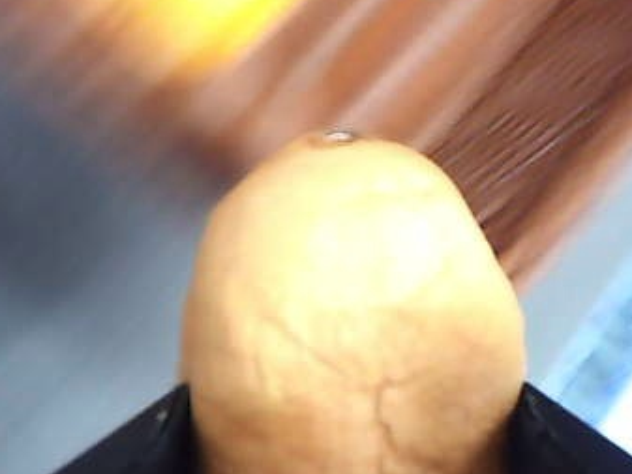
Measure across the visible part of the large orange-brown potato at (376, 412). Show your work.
Actual size ≈ 4.4 cm
Opposite edges: (194, 412), (509, 412)
Size in pixels = 509 - 194 = 315 px
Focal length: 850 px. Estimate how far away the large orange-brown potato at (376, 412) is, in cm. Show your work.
Distance = focal length × actual size / size in pixels = 850 × 4.4 / 315 = 11.9 cm
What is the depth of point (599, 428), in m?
0.390
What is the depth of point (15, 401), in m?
0.319
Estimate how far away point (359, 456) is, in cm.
10.9
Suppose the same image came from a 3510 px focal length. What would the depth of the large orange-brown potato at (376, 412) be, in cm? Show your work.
Distance = focal length × actual size / size in pixels = 3510 × 4.4 / 315 = 49.0 cm
